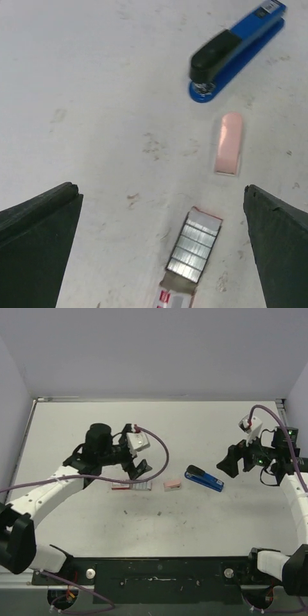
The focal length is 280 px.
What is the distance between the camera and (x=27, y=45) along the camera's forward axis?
0.442 metres

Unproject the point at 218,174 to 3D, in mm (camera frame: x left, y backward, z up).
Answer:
(-75, -316, -23)

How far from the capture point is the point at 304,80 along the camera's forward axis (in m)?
0.322

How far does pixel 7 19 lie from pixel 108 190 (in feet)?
1.145

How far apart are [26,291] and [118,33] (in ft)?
1.254

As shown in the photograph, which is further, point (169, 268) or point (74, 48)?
point (74, 48)

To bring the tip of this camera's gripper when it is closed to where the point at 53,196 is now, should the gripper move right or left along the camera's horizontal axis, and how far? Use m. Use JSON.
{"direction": "left", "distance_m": 0.046}

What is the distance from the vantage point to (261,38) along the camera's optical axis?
0.339 m

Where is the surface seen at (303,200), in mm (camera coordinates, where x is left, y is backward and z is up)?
(-160, -286, -50)

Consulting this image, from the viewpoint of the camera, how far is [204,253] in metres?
0.289

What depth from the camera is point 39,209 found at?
0.106m

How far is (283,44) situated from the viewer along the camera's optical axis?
34.1 cm

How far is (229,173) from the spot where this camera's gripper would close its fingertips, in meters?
0.180

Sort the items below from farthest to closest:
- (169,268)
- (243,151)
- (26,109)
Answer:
(26,109) → (243,151) → (169,268)

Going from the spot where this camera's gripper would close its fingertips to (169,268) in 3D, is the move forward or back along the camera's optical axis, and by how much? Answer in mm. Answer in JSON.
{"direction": "forward", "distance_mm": 145}

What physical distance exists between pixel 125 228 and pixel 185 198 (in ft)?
0.257

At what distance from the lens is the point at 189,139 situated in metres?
0.336

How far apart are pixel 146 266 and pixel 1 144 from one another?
26.4cm

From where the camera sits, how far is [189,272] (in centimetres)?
28.8

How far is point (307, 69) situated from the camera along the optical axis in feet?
1.066

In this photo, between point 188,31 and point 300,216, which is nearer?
point 300,216

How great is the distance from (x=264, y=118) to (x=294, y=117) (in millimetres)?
33

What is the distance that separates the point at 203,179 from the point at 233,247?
0.080 meters

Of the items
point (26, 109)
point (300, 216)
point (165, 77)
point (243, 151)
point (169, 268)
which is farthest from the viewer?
point (26, 109)

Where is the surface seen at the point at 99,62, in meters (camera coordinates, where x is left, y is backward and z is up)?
(0.077, -0.400, 0.131)

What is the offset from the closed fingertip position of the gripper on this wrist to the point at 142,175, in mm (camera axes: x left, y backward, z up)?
(17, -188, -7)

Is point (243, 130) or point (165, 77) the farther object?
point (165, 77)
